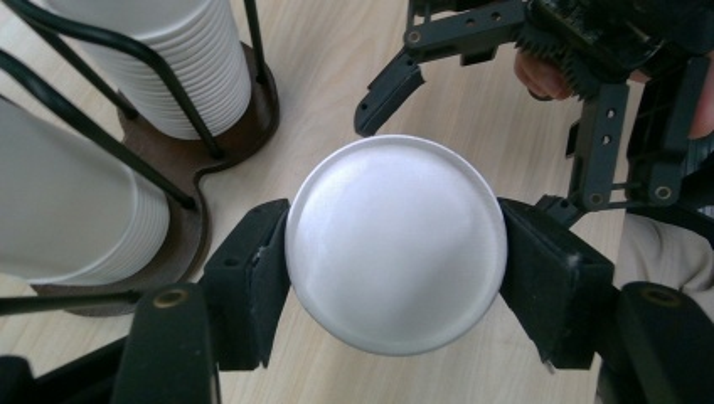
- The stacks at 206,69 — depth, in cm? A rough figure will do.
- 19cm.
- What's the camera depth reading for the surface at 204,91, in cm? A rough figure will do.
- Looks like 20cm.
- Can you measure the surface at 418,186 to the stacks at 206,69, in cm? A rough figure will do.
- approx 15cm
